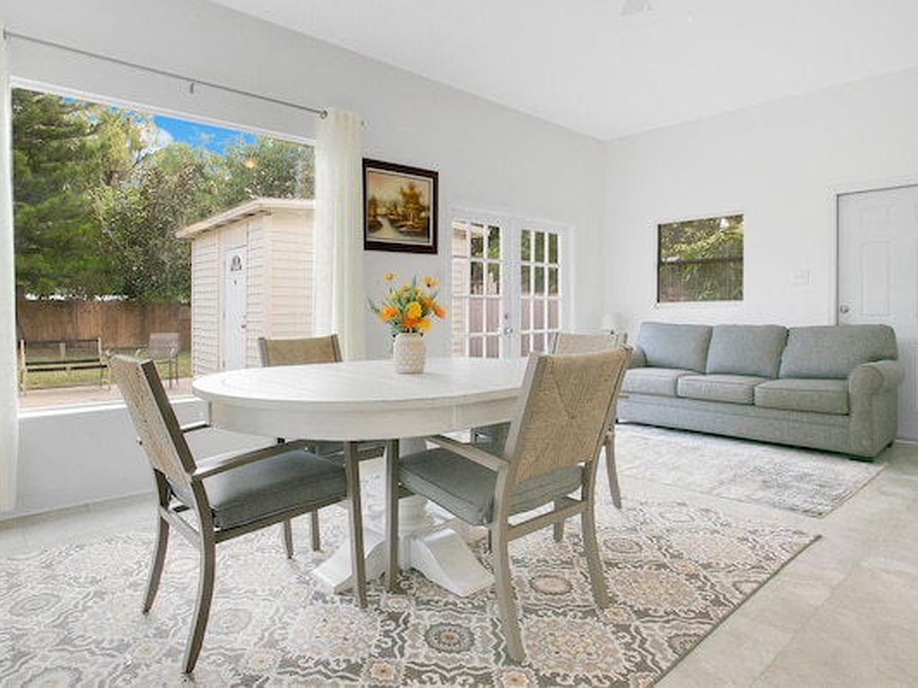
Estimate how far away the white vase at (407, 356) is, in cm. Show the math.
Endpoints: (409, 332), (409, 374)
Physical size ≈ 17.4 cm
Apparent size = 374 − 332 = 42 px
Focal length ≈ 560 px
Distance = focal length × physical size / apparent size = 560 × 17.4 / 42 = 232.0 cm
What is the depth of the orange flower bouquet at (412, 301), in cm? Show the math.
Endpoints: (369, 307), (444, 307)
Physical size ≈ 30.3 cm
Apparent size = 444 − 369 = 75 px
Distance = focal length × physical size / apparent size = 560 × 30.3 / 75 = 226.2 cm
